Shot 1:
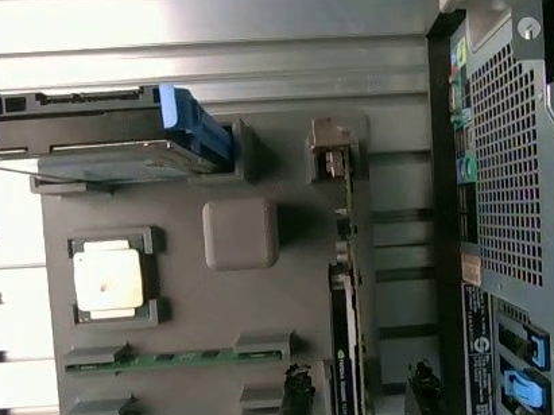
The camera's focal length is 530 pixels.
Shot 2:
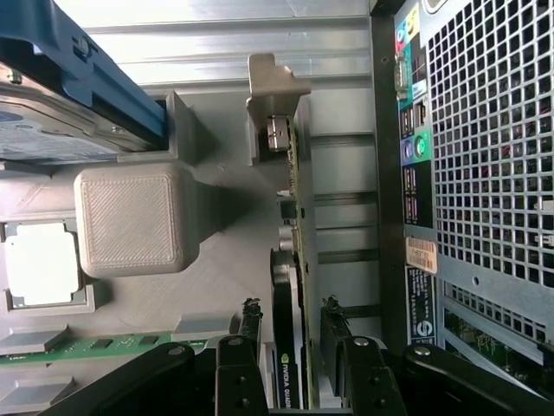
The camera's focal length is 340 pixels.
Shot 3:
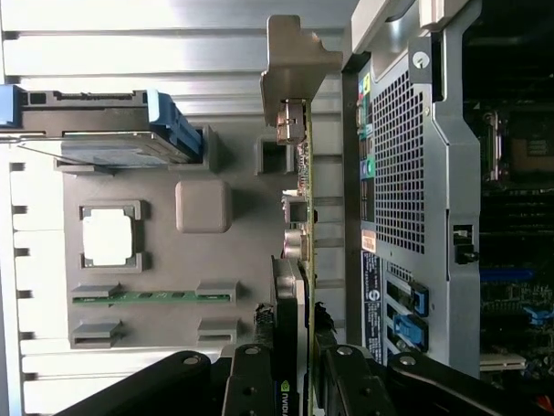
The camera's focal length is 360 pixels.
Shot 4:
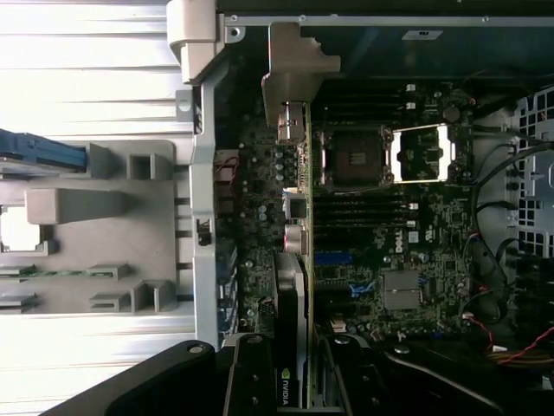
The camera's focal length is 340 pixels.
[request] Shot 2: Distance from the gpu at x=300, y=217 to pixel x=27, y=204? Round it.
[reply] About 19 centimetres, straight-line.
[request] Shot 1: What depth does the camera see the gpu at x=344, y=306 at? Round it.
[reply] Roughly 28 centimetres from the viewpoint.
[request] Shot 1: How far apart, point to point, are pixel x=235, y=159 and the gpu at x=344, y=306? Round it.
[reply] I'd say 11 centimetres.
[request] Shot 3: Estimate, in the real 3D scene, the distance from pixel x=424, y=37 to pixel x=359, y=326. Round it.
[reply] The distance is about 25 centimetres.
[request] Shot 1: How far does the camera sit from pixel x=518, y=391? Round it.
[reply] Around 23 centimetres.
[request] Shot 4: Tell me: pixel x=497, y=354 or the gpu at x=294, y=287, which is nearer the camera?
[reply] The gpu at x=294, y=287 is the nearer one.
